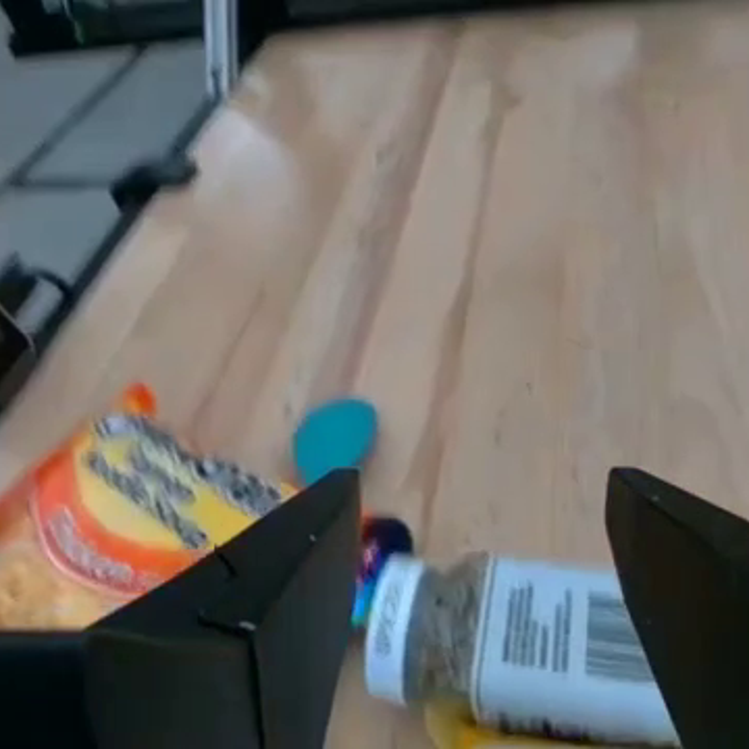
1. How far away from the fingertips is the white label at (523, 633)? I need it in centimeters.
Around 9.7 centimeters
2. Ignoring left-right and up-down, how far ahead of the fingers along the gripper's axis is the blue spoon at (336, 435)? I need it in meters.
Around 0.165 meters
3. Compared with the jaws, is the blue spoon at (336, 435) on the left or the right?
Left
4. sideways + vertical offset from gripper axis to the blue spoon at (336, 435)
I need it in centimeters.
Left 4.6 centimeters / down 6.9 centimeters
